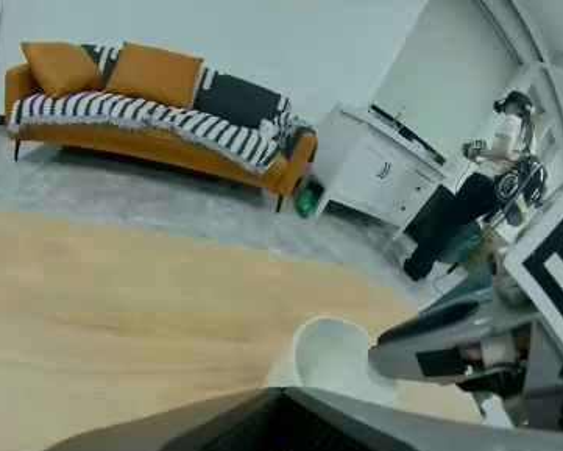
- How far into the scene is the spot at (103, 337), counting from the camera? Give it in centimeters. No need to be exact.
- 16 centimeters from the camera.
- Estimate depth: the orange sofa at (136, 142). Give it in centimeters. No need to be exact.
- Its depth is about 104 centimeters.
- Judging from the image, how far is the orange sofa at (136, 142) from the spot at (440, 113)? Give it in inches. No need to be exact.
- Approximately 101 inches.
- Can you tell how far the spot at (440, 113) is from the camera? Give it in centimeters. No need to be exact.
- It's about 205 centimeters away.
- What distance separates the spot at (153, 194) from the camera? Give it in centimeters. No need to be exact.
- Looks like 114 centimeters.
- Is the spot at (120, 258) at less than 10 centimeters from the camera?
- nope
